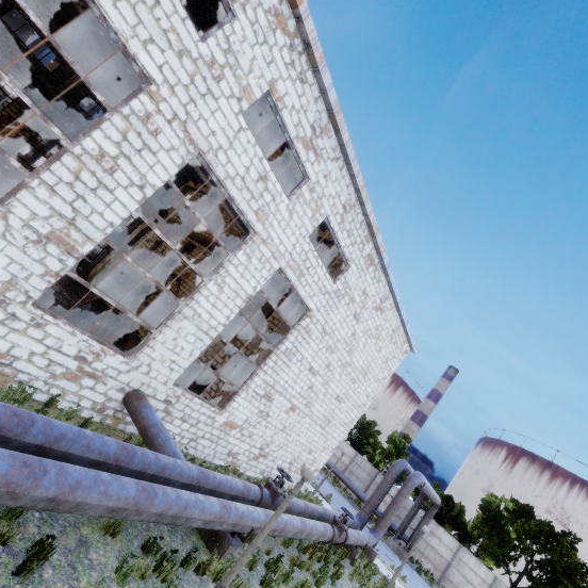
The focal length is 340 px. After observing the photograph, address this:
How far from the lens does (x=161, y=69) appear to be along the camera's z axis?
7327mm

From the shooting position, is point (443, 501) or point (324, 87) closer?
point (324, 87)

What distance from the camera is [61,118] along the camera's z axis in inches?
791

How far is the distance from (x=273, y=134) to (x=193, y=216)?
468 inches

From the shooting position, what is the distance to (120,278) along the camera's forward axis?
22558 mm

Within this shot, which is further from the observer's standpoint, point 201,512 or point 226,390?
point 226,390

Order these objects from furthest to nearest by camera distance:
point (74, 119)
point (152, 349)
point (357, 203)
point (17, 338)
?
point (74, 119)
point (357, 203)
point (152, 349)
point (17, 338)

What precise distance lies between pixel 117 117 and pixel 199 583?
965 cm

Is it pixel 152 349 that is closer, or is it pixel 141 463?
pixel 141 463

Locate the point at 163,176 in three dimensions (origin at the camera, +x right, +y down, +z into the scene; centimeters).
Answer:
(-306, -276, 815)

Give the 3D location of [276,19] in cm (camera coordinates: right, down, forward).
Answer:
(-42, -670, 847)

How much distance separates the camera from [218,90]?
324 inches

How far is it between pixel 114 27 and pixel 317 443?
18445mm

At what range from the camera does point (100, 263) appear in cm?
2503

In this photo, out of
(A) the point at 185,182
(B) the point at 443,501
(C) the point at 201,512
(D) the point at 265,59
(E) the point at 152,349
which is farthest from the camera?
(B) the point at 443,501

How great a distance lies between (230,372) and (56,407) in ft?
22.8

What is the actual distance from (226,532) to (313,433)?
32.8 ft

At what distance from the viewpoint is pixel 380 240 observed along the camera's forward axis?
47.8 ft

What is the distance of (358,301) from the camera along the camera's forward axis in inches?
619

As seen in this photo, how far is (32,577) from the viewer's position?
4.57 m

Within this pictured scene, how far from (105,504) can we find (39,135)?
229 feet

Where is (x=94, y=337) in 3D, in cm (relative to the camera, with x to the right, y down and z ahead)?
(-501, 109, 867)

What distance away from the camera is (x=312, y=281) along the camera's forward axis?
42.9ft
